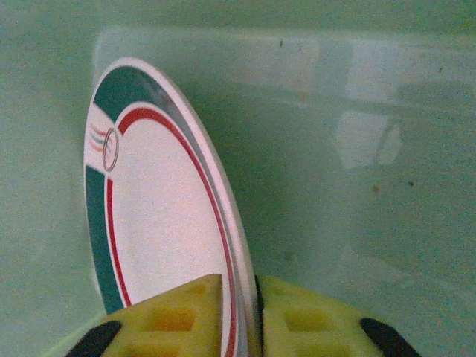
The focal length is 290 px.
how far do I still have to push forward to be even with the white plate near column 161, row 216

6.5 cm

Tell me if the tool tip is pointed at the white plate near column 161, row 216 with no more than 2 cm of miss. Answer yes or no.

No

